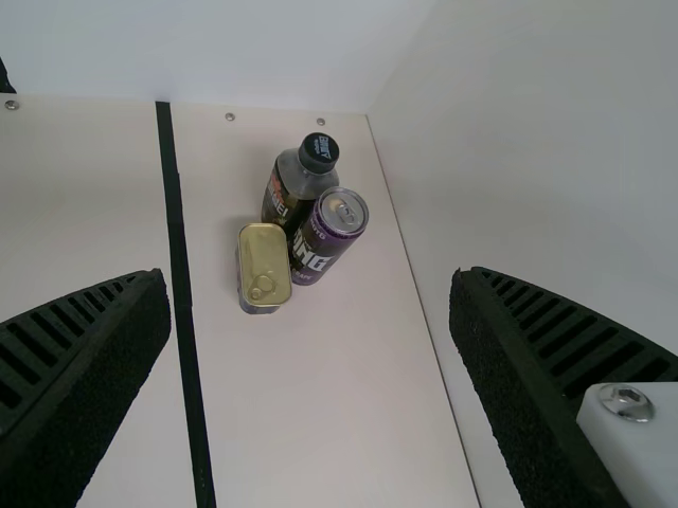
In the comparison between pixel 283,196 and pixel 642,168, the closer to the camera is pixel 642,168.
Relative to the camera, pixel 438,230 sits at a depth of 21.5in.
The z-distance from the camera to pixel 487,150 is 18.0in.
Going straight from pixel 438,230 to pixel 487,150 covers 5.0in.
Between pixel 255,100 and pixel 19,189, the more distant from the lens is pixel 255,100.
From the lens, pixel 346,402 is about 19.4in away.
